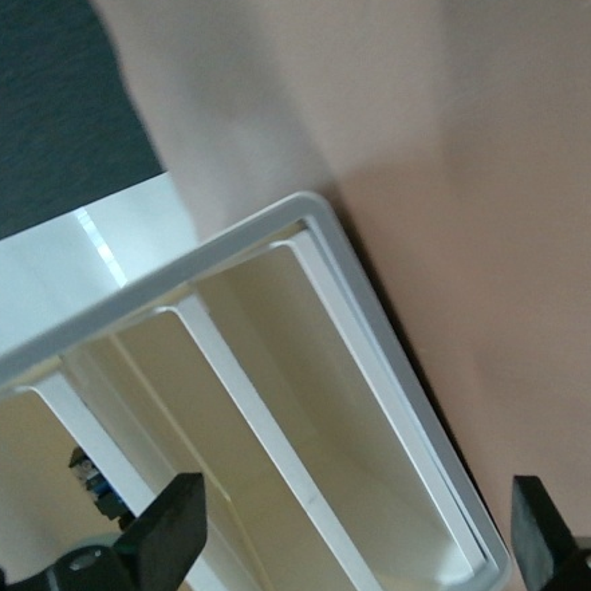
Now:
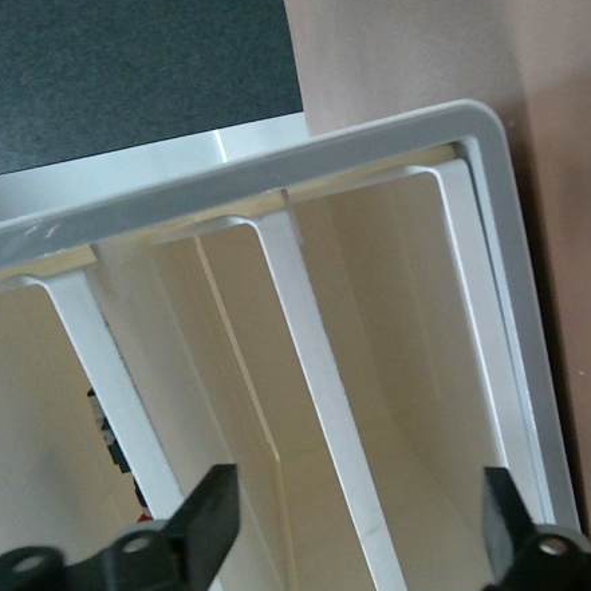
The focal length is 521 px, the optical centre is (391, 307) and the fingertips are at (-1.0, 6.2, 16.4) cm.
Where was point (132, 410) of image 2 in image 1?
[118, 460]
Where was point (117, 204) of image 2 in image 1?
[71, 323]
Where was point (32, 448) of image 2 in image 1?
[20, 516]
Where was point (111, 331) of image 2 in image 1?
[89, 408]
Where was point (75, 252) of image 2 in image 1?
[49, 361]
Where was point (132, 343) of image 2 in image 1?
[101, 414]
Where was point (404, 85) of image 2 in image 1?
[256, 170]
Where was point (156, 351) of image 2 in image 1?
[117, 418]
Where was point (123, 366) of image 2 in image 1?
[104, 431]
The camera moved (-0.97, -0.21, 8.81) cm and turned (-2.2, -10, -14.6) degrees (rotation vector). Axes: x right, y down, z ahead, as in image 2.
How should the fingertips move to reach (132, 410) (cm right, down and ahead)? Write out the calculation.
In image 1: (118, 460)
Lens distortion: small
With the camera's turn undone = (118, 460) rotated by (2.2, 10, 14.6) degrees = (202, 372)
Disparity in x = 202 − 132 = 70 px
Pixels from centre = 202 − 391 = -189 px
Depth = (focal length × move right − pixels from centre × move ahead) / disparity = (521 × (-0.97) − (-189) × 8.81) / 70 = (-505.37 − (-1665.09)) / 70 = 1159.72 / 70 = 16.6 cm
Right of the camera = (x − centre x) × depth / focal length = (132 − 391) × 16.6 / 521 = -8.3 cm
Down from the camera = (y − centre y) × depth / focal length = (410 − 307) × 16.6 / 521 = 3.3 cm
From the fingertips = (right, down, depth) − fingertips = (-8.3, 3.3, 16.6) − (-1.0, 6.2, 16.4) = (-7.3, -2.9, 0.2) cm
Between the fingers? no
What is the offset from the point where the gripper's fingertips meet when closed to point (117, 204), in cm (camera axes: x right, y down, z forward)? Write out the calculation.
In image 1: (71, 323)
Lens distortion: small
With the camera's turn undone = (71, 323) rotated by (2.2, 10, 14.6) degrees = (192, 239)
Disparity in x = 192 − 117 = 75 px
Pixels from centre = 192 − 391 = -199 px
Depth = (focal length × move right − pixels from centre × move ahead) / disparity = (521 × (-0.97) − (-199) × 8.81) / 75 = (-505.37 − (-1753.19)) / 75 = 1247.82 / 75 = 16.6 cm
Right of the camera = (x − centre x) × depth / focal length = (117 − 391) × 16.6 / 521 = -8.7 cm
Down from the camera = (y − centre y) × depth / focal length = (204 − 307) × 16.6 / 521 = -3.3 cm
From the fingertips = (right, down, depth) − fingertips = (-8.7, -3.3, 16.6) − (-1.0, 6.2, 16.4) = (-7.7, -9.5, 0.2) cm
Between the fingers? no
